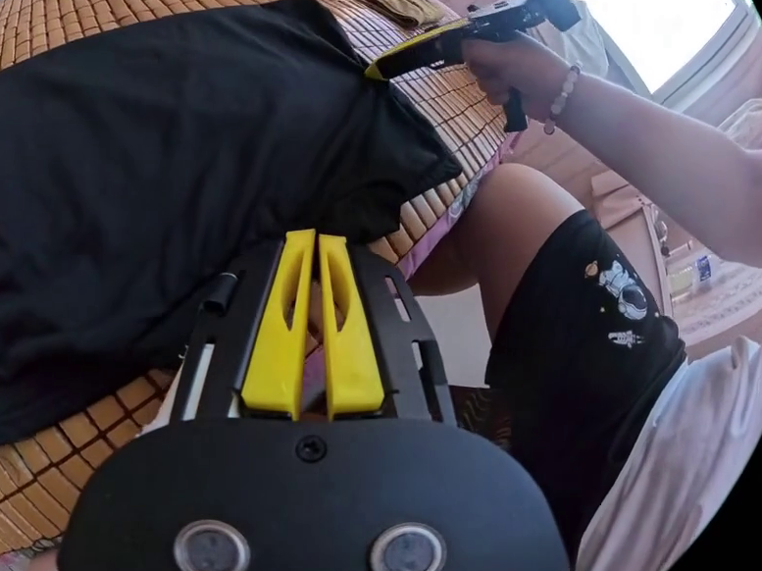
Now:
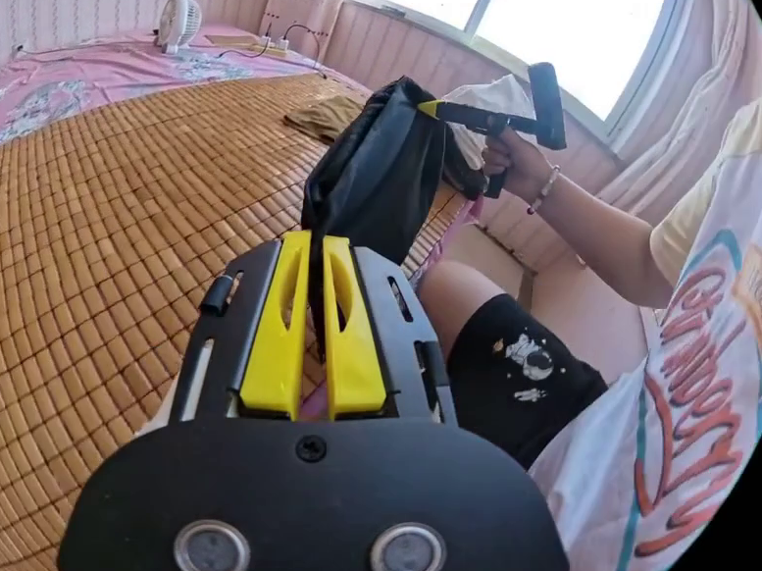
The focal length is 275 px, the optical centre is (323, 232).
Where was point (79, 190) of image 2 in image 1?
[51, 25]
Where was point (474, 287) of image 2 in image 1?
[551, 200]
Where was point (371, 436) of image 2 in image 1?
on the gripper
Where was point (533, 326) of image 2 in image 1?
[621, 255]
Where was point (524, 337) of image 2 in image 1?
[617, 264]
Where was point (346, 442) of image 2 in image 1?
on the gripper
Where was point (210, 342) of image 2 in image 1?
on the gripper
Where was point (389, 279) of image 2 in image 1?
moved
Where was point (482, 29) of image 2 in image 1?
out of view
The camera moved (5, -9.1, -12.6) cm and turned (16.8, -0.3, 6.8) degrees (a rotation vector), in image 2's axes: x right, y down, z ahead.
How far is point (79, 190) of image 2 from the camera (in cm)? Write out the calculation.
Same point in image 1: (51, 25)
Lens distortion: too large to triangulate
Estimated depth ≈ 38.0 cm
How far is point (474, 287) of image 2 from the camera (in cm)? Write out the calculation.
Same point in image 1: (551, 200)
Lens distortion: too large to triangulate
Estimated depth ≈ 40.4 cm
